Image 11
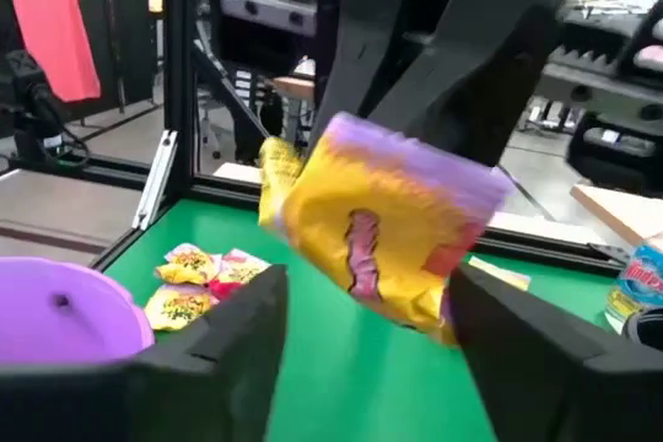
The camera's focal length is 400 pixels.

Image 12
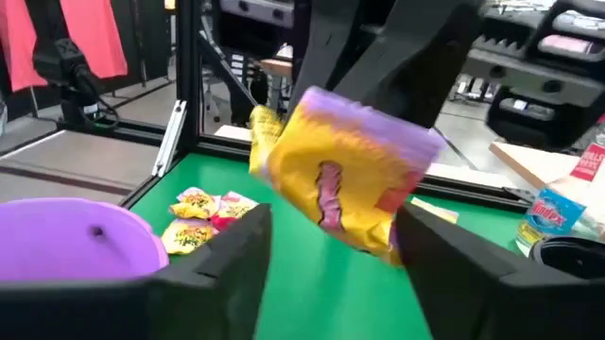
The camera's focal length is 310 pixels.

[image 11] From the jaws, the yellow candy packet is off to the left as seen in the photo.
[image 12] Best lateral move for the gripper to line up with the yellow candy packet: left.
